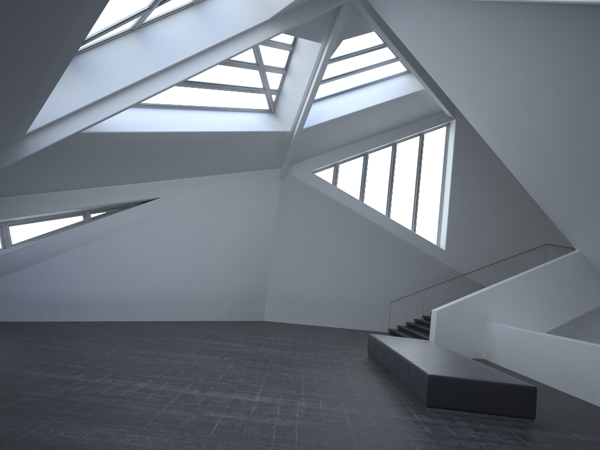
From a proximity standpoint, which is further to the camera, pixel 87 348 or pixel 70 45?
pixel 87 348

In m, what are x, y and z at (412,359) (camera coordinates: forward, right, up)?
(8.48, 1.83, -2.20)

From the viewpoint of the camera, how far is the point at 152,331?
41.8 ft

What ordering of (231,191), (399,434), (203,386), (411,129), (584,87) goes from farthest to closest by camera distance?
(411,129), (231,191), (584,87), (203,386), (399,434)

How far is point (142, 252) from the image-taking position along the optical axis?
1483cm

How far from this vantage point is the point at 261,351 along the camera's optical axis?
37.9 feet

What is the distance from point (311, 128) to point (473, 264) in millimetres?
9549

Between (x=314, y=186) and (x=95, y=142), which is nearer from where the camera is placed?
(x=95, y=142)

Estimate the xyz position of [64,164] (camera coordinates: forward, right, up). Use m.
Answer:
(12.36, -5.61, 1.43)

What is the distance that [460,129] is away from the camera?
23090 mm

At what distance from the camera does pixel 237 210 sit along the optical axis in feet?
60.3

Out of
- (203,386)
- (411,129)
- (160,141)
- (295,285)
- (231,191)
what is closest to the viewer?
(203,386)

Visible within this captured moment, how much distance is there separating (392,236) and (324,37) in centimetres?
924

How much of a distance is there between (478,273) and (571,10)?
1662cm

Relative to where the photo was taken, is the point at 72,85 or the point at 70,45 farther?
the point at 72,85

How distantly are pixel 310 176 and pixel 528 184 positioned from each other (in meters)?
8.32

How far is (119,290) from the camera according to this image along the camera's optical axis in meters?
14.2

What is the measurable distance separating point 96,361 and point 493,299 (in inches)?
457

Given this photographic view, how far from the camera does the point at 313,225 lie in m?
20.9

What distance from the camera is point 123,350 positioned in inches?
376

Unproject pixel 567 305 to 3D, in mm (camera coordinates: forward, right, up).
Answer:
(16845, 8671, -2612)

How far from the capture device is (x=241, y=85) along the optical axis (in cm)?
1654

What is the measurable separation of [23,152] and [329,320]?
1319 centimetres
